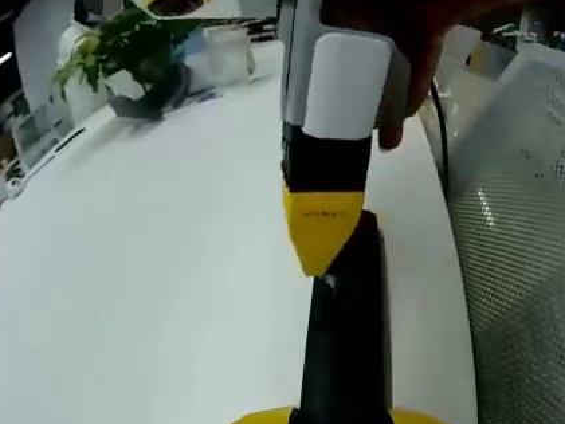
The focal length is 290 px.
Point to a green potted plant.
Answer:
(136, 53)

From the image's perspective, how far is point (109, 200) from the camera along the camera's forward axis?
30.4 cm

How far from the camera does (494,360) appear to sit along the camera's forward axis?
4.00 inches

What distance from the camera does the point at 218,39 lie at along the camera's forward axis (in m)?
0.488

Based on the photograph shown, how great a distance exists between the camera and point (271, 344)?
14.2cm

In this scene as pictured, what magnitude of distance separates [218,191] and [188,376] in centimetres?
16.6

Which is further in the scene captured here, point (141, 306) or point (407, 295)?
point (141, 306)

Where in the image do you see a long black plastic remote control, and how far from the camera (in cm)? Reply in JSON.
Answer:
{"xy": [344, 353], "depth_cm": 11.4}

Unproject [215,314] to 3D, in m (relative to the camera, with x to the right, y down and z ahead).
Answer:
(-0.043, 0.060, 0.163)

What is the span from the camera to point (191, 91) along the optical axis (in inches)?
22.52

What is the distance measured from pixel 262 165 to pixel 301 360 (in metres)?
0.194

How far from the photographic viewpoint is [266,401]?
0.387ft

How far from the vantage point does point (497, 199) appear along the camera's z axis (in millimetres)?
147

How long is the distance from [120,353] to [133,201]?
175mm

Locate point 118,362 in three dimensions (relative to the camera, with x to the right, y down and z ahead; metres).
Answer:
(-0.116, 0.090, 0.147)

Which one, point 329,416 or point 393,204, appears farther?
point 393,204

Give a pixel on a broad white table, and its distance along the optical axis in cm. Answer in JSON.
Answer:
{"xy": [129, 326], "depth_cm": 16.7}

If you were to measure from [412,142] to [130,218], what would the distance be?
0.302m

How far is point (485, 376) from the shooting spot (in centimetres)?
10.2

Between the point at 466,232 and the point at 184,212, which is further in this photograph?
the point at 184,212
